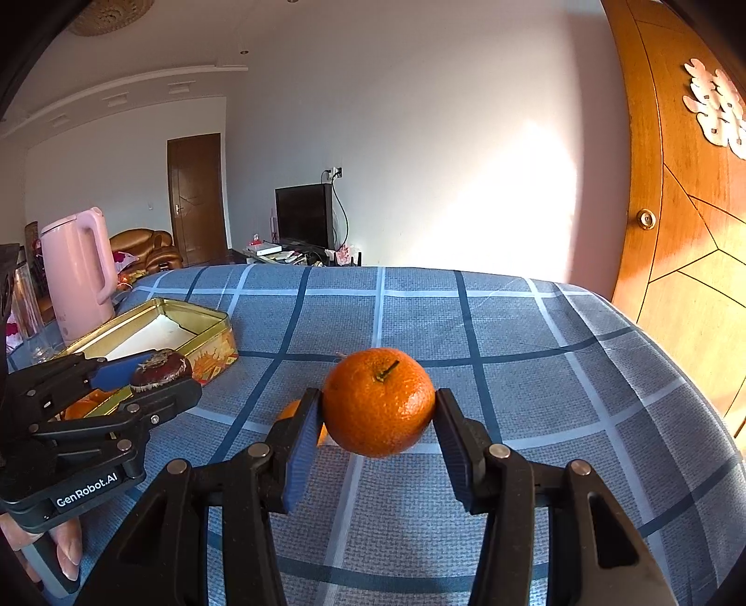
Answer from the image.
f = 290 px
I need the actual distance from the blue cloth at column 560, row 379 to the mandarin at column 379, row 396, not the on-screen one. 217 mm
